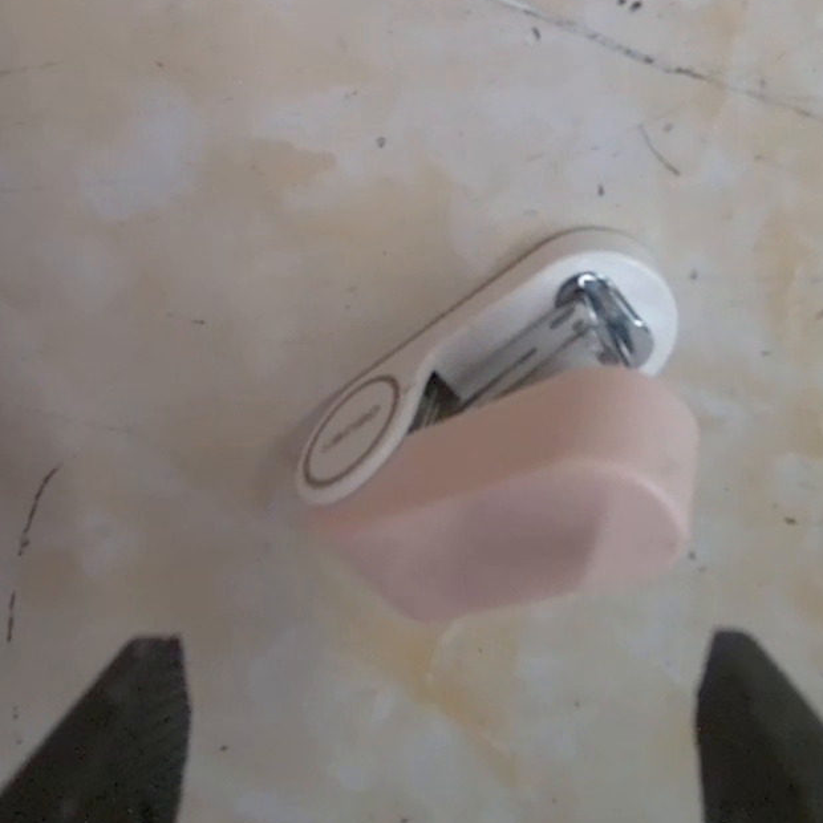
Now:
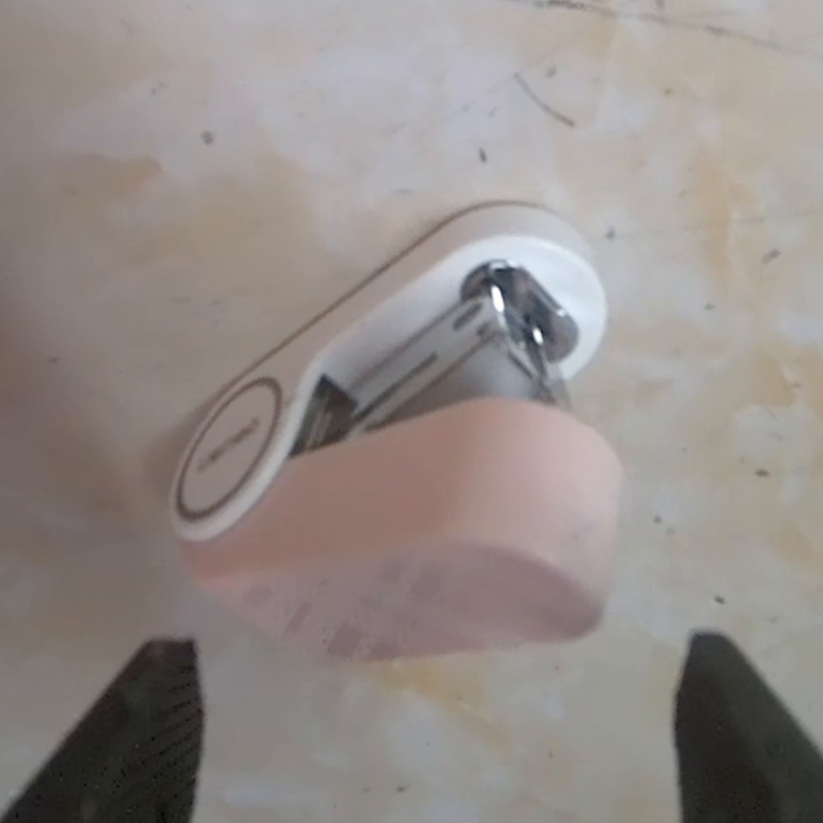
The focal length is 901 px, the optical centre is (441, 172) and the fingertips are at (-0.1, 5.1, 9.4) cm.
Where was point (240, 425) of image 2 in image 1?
[362, 412]
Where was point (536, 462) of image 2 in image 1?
[642, 409]
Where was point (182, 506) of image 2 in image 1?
[308, 476]
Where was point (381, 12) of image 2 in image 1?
[543, 58]
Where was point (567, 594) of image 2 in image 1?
[662, 521]
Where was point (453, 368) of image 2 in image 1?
[548, 360]
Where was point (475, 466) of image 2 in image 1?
[590, 412]
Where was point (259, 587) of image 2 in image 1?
[379, 538]
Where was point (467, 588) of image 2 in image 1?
[568, 527]
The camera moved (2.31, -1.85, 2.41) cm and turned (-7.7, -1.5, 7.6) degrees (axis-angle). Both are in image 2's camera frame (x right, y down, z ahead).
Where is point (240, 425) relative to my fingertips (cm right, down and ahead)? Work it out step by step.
In image 1: (362, 412)
Lens distortion: small
With the camera's turn undone = (362, 412) rotated by (7.7, 1.5, -7.6) degrees = (411, 293)
Disparity in x = 411 - 240 = 171 px
Pixels from centre = 411 - 441 = -30 px
Depth = (focal length × move right - pixels from centre × move ahead) / disparity = (901 × 2.31 - (-30) × 2.41) / 171 = (2081.31 - (-72.3)) / 171 = 2153.61 / 171 = 12.6 cm
Right of the camera ≈ -2.8 cm
Down from the camera ≈ 3.3 cm
From the fingertips = (right, down, depth) - fingertips = (-2.8, 3.3, 12.6) - (-0.1, 5.1, 9.4) = (-2.7, -1.8, 3.2) cm
Between the fingers? no
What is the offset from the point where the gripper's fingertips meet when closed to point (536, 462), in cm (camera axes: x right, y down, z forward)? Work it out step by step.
In image 1: (642, 409)
Lens distortion: small
With the camera's turn undone = (642, 409) rotated by (7.7, 1.5, -7.6) degrees = (683, 255)
Disparity in y = 255 - 462 = -207 px
Pixels from centre = 255 - 172 = 83 px
Depth = (focal length × move down - pixels from centre × move ahead) / disparity = (901 × (-1.85) - 83 × 2.41) / (-207) = (-1666.85 - 200.03) / (-207) = -1866.88 / (-207) = 9.0 cm
Right of the camera ≈ 1.0 cm
Down from the camera ≈ 2.7 cm
From the fingertips = (right, down, depth) - fingertips = (1.0, 2.7, 9.0) - (-0.1, 5.1, 9.4) = (1.1, -2.4, -0.4) cm
Between the fingers? no
